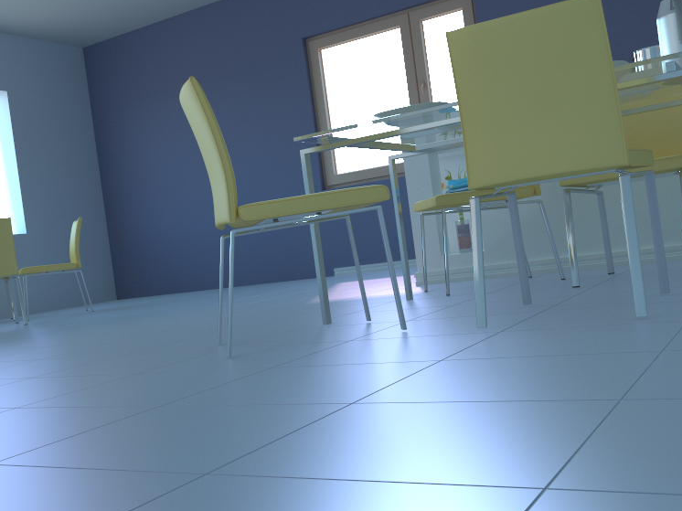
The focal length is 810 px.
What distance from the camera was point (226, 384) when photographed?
5.16 ft

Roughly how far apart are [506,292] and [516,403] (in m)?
1.85

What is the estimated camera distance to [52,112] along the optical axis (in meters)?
7.47

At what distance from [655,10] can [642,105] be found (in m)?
2.81

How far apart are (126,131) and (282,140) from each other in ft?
5.88

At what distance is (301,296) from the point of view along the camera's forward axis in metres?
4.30

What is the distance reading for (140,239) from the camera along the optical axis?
771 centimetres

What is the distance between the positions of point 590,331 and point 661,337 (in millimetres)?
204

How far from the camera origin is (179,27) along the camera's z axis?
7.29 m

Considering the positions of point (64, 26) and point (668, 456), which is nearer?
point (668, 456)

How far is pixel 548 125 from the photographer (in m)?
1.84

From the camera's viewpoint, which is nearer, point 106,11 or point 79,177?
point 106,11

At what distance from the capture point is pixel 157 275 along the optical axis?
7.64 m

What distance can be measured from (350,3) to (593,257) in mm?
3690

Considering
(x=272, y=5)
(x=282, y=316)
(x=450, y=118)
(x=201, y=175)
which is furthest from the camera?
(x=201, y=175)

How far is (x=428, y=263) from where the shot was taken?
12.8 ft

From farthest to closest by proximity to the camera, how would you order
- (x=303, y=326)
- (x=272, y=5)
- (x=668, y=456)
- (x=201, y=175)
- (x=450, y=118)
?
1. (x=201, y=175)
2. (x=272, y=5)
3. (x=303, y=326)
4. (x=450, y=118)
5. (x=668, y=456)

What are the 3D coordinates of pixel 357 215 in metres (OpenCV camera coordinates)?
(0.13, -0.32, 6.55)

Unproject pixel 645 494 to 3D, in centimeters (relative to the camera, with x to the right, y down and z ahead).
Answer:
(25, 20, 68)

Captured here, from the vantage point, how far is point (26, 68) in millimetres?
7270

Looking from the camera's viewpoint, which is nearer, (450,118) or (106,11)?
(450,118)

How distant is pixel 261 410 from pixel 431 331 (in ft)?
2.74

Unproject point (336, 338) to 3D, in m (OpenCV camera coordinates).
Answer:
(-0.01, 0.22, 2.12)
